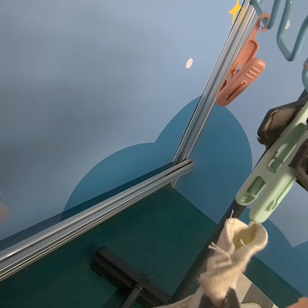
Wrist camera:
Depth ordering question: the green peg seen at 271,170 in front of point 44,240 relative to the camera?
Yes
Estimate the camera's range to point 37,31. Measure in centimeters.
30.8 centimeters
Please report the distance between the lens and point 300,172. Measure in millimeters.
111 millimeters
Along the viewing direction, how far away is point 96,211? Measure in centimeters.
60.3 centimeters
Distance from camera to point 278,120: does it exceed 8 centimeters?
Yes
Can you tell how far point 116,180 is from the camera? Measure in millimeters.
658 millimeters
